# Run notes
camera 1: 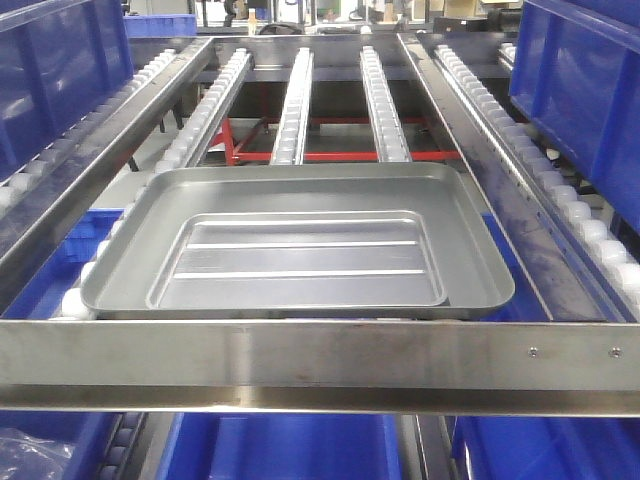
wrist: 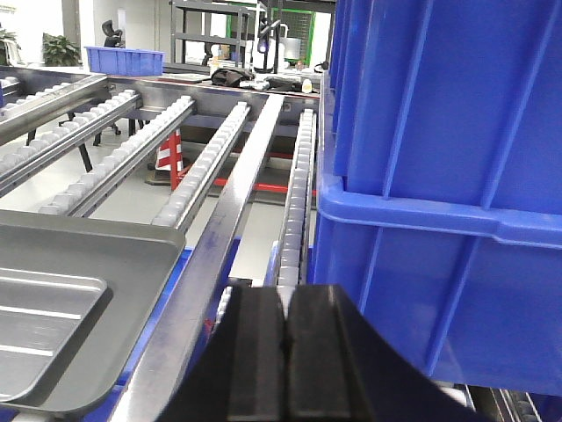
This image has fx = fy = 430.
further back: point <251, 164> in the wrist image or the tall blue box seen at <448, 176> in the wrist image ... point <251, 164> in the wrist image
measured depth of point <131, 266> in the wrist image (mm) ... 444
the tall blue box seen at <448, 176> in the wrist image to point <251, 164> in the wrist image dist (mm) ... 475
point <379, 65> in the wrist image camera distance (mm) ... 251
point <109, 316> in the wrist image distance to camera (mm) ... 375
